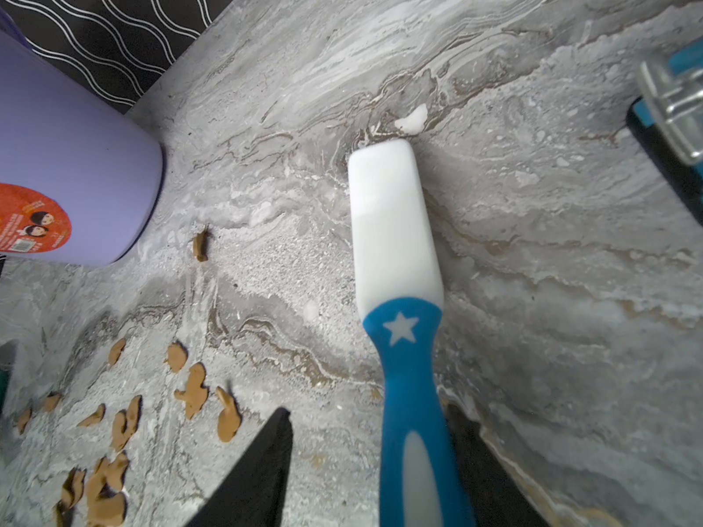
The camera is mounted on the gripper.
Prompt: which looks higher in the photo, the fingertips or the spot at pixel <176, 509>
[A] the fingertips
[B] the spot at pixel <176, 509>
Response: A

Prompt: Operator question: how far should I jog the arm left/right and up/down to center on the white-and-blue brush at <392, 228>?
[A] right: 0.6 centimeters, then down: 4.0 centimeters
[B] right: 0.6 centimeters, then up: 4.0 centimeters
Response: B

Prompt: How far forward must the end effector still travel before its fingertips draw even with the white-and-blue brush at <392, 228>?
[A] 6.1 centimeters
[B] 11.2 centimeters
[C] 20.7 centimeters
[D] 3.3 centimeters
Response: A

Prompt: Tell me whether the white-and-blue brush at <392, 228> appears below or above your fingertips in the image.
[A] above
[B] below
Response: A

